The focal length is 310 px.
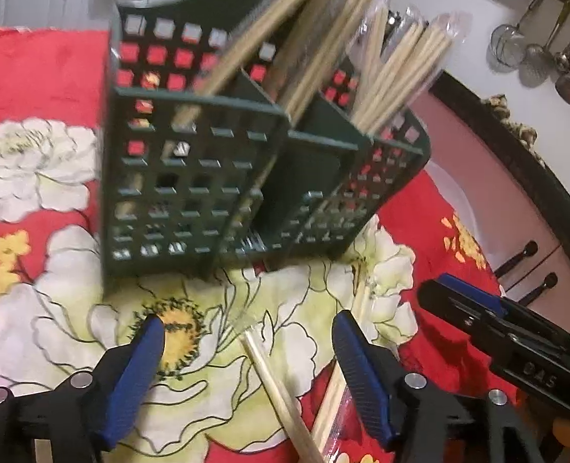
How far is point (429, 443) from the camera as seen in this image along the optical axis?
0.169ft

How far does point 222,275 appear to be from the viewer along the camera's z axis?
0.547 ft

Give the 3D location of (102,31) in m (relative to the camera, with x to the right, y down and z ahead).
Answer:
(-0.266, -0.317, 0.339)

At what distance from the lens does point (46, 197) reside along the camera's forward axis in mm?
142

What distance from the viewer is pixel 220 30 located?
0.421 ft

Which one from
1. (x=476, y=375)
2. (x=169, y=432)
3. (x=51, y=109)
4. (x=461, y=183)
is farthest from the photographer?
(x=461, y=183)

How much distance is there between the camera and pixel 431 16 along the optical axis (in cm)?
95.1

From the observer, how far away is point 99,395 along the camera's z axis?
0.061 metres

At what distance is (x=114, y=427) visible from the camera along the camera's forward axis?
0.055 meters

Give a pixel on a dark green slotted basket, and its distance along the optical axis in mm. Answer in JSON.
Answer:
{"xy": [194, 168], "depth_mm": 108}

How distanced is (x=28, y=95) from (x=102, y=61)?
0.374 ft

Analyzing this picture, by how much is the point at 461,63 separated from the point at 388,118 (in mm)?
1102

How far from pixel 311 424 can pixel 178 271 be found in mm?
109

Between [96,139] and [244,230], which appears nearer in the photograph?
[244,230]

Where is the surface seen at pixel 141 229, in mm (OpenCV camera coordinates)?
(-61, -1, 120)

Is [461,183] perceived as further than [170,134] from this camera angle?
Yes

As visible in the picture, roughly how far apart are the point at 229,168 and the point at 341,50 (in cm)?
10.1

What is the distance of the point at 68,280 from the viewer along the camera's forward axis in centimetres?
12.3
